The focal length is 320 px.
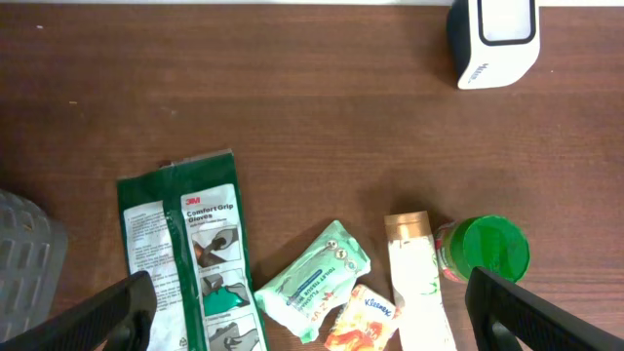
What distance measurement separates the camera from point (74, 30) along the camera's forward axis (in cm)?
42.9

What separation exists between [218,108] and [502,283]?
1.271 ft

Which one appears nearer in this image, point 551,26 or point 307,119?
point 307,119

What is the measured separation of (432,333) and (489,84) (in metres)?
0.331

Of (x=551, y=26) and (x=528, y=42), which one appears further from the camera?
(x=551, y=26)

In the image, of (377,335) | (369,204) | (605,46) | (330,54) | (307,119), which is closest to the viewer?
(377,335)

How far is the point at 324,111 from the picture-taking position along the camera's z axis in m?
0.418

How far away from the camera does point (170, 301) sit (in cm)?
33.3

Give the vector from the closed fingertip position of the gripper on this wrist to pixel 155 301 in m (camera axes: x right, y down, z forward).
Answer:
(-0.047, 0.004, 0.000)

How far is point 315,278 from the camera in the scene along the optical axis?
32.7 cm

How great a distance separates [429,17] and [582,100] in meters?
0.248

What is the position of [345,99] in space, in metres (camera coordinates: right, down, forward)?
(0.043, -0.102, 0.424)

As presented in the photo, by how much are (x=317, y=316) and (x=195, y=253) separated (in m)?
0.144

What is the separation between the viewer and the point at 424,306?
32.2cm

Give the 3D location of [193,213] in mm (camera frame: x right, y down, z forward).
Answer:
(-134, 41, 352)

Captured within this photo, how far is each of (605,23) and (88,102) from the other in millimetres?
755

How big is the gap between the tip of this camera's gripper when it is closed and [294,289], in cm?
24.3

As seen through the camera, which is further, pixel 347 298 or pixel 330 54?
pixel 330 54

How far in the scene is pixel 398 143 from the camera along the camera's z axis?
41.1 cm

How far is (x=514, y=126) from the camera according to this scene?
16.84 inches

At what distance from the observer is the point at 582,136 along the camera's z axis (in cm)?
42.9

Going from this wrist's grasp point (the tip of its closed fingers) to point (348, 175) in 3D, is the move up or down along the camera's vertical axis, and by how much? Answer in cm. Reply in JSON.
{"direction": "up", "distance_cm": 3.5}

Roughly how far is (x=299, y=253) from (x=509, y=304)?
0.993 feet

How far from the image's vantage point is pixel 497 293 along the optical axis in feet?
0.266

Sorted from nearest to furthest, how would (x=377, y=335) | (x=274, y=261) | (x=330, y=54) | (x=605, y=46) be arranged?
1. (x=377, y=335)
2. (x=274, y=261)
3. (x=330, y=54)
4. (x=605, y=46)

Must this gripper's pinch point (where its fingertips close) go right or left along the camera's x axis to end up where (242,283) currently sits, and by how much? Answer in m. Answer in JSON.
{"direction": "left", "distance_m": 0.074}

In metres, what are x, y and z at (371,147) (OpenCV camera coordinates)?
(0.075, -0.037, 0.408)
